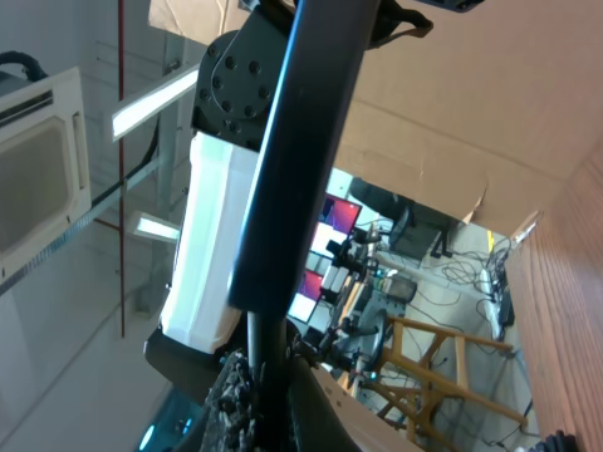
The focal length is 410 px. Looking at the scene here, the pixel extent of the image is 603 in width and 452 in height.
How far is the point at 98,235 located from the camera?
4.199 meters

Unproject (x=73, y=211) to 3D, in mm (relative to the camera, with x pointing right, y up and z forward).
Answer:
(-1883, 119, 3248)

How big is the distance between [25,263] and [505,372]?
3.523 meters

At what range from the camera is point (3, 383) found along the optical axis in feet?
11.951

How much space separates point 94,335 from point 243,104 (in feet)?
18.185

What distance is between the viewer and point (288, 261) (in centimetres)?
7.3

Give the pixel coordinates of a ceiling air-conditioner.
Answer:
(0, 188)

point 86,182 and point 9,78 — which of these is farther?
point 86,182

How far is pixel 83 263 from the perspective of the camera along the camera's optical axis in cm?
414.1

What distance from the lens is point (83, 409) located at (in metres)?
4.539

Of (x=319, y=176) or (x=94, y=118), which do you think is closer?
(x=319, y=176)

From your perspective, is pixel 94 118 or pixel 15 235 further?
pixel 94 118

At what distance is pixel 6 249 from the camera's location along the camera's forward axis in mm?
2757

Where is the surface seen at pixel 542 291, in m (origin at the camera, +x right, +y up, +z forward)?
(0.407, -0.112, 0.712)

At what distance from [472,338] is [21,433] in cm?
456.1

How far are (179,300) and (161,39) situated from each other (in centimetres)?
428.8

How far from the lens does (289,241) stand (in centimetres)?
7.3

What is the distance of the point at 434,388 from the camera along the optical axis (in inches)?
116.36
